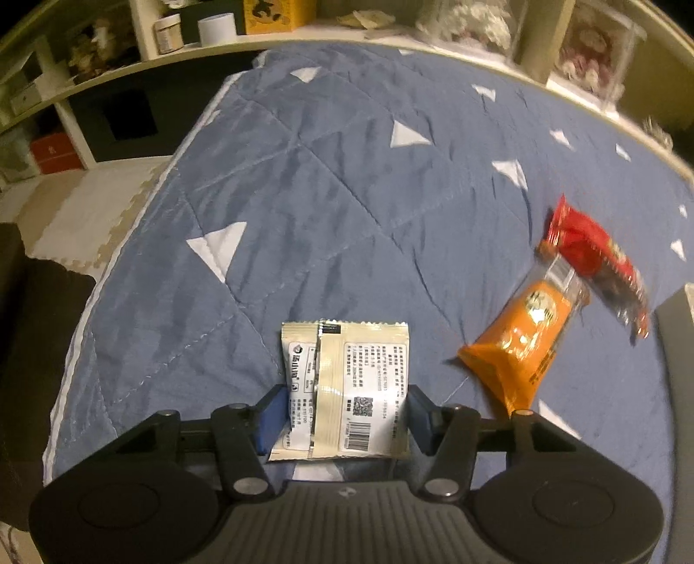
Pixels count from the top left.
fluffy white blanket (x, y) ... no fluffy white blanket in this image
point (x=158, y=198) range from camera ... 8 inches
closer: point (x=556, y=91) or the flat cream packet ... the flat cream packet
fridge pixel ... no fridge in view
